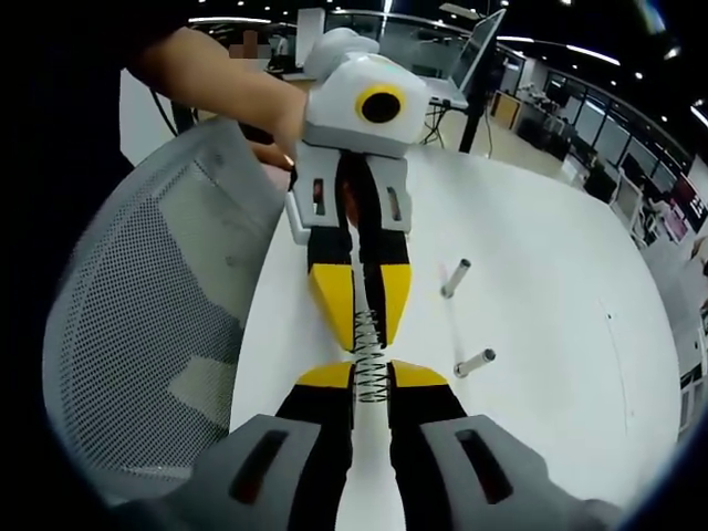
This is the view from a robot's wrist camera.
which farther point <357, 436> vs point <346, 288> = point <357, 436>
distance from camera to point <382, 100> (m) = 0.11
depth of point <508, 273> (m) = 0.29
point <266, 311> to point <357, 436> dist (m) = 0.16
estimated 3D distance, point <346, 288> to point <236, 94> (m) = 0.22
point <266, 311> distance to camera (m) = 0.23
